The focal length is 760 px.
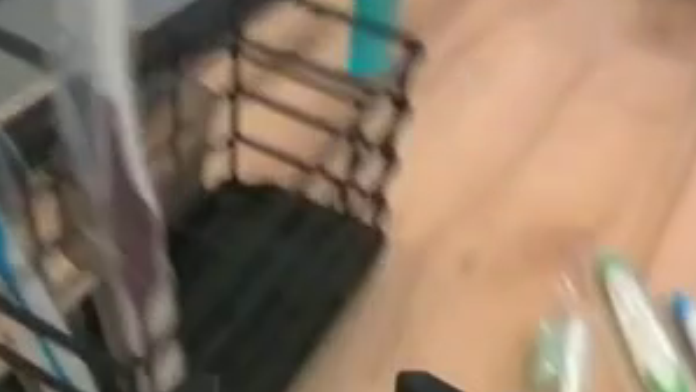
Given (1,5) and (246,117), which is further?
(1,5)

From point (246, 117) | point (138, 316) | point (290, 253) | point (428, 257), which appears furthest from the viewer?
point (246, 117)

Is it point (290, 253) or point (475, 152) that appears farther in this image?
point (475, 152)

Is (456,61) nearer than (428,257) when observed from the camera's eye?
No

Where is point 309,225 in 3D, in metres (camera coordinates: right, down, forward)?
(-0.016, 0.012, 0.304)

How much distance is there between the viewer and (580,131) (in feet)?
1.334

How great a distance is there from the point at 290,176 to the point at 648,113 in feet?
0.657

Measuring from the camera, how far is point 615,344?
0.303 metres

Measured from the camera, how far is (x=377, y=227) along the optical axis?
11.98 inches

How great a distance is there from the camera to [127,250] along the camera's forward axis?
0.555 ft

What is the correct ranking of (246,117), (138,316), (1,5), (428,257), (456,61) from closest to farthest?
(138,316) < (428,257) < (246,117) < (456,61) < (1,5)

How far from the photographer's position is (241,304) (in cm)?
27.1

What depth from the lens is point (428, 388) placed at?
9.9 cm

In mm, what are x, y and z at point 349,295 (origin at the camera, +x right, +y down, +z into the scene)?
(0, 39, 294)

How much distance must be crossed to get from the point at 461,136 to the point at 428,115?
0.069 ft

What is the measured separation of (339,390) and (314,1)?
0.278 m

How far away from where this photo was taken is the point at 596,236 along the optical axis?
1.145 ft

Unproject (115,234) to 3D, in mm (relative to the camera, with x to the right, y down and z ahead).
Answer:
(-53, 9, 168)

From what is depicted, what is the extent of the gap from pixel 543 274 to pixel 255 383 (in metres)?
0.138

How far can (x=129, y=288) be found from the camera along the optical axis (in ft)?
0.564

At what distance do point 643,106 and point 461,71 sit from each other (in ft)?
0.318

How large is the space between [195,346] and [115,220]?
0.318ft

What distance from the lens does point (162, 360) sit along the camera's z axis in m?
0.184
